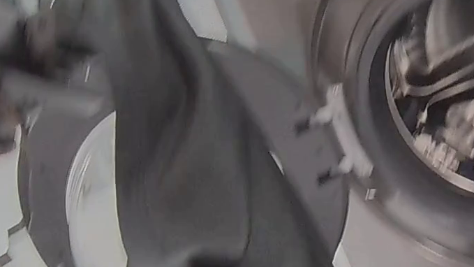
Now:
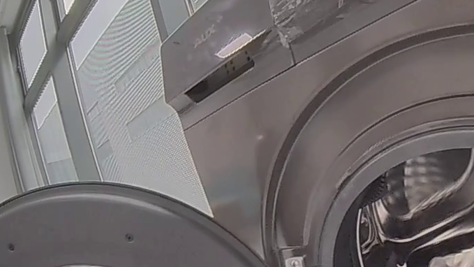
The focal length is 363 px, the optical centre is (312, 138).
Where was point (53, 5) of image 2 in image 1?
out of view
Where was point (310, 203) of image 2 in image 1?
[349, 40]
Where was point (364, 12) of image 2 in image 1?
out of view
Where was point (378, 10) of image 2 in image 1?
out of view
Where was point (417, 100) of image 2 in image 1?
out of view
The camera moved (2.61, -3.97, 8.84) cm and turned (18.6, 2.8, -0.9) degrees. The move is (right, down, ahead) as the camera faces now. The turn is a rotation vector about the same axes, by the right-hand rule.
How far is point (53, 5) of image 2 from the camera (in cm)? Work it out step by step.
Same point in image 1: out of view, so can't triangulate
Estimated depth ≈ 243.7 cm
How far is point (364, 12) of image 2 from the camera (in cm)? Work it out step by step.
Same point in image 1: out of view, so can't triangulate
Estimated depth ≈ 27.6 cm
